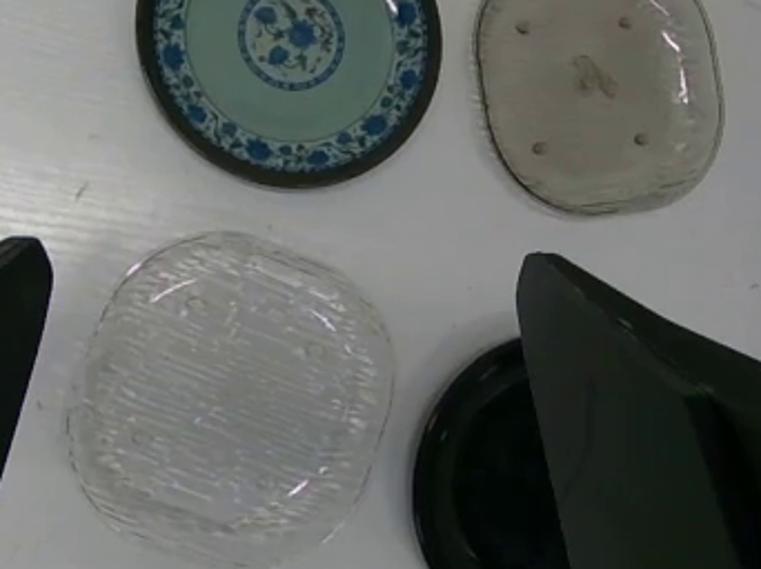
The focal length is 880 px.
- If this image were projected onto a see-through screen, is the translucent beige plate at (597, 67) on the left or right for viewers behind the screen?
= left
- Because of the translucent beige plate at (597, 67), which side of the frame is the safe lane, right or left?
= left
